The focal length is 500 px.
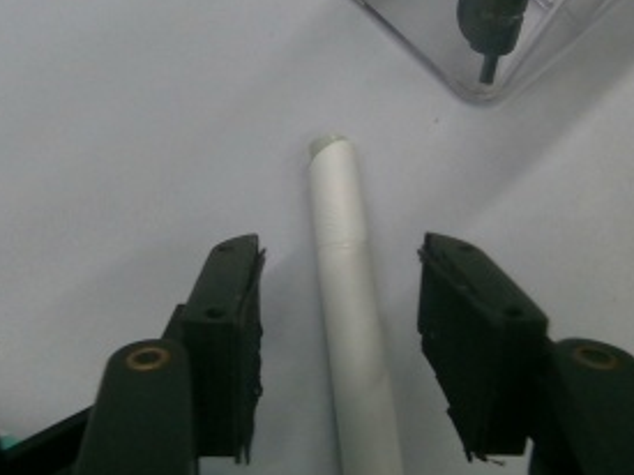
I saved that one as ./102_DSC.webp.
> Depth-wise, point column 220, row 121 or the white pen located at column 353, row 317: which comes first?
white pen located at column 353, row 317
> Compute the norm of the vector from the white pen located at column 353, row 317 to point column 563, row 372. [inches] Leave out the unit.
2.1
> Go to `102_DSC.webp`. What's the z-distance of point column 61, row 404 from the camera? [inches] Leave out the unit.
4.4
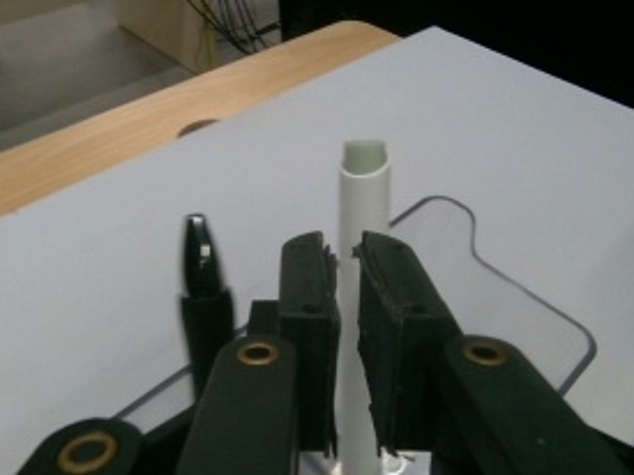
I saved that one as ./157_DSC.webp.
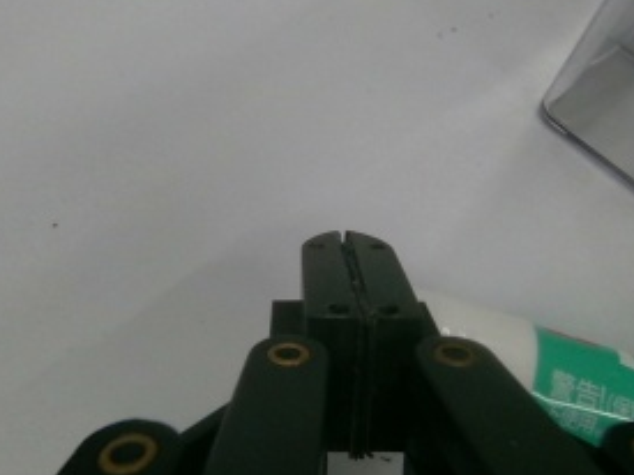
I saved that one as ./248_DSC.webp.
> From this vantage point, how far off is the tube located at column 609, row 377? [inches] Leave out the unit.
3.6
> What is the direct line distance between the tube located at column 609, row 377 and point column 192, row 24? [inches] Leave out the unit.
6.0
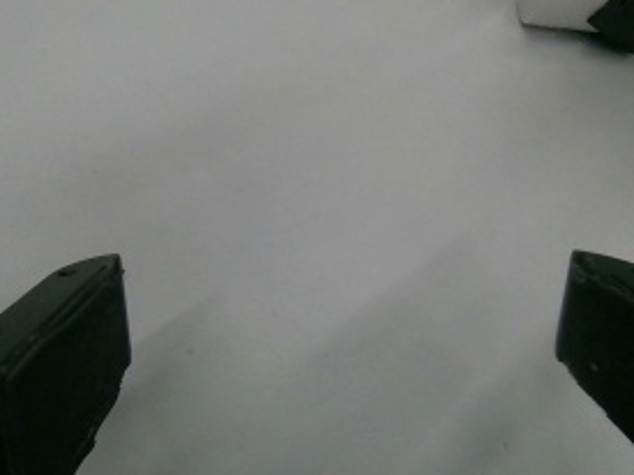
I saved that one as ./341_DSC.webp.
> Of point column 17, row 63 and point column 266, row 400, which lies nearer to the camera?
point column 266, row 400
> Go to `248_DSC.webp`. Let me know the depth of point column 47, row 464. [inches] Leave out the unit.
4.1
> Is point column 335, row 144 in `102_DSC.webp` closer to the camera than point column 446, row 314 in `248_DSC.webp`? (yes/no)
no
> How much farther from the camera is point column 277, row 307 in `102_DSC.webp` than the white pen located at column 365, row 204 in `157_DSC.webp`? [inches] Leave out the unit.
0.9
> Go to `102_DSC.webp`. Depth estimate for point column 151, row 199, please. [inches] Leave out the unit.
5.0
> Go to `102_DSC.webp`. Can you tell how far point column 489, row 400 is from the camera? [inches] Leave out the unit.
2.8
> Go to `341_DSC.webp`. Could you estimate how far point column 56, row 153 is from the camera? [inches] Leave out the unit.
5.3
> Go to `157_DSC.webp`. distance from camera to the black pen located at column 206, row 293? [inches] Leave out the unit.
3.8
